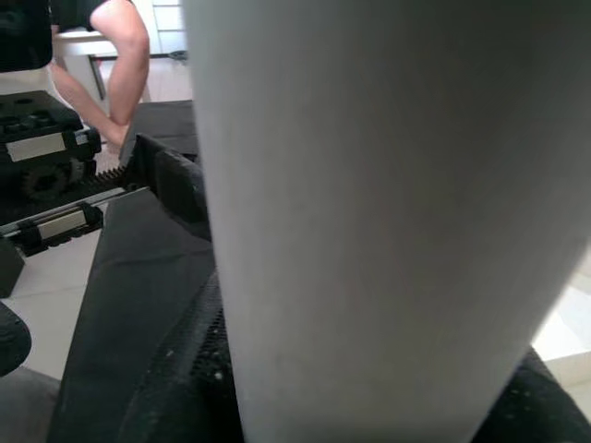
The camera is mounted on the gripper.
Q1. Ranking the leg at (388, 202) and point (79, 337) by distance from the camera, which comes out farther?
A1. Point (79, 337) is further away.

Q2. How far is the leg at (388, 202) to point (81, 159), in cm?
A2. My estimate is 14.0 cm.

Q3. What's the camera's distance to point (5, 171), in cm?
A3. Its depth is about 13.2 cm.

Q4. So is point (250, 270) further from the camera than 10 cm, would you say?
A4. No.

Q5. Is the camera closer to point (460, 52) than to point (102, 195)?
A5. Yes.

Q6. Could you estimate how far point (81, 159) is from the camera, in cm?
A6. I'd say 14.5 cm.

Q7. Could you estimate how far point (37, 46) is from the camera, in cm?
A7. Its depth is about 13.3 cm.

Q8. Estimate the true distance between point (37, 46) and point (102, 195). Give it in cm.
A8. They're about 5.9 cm apart.

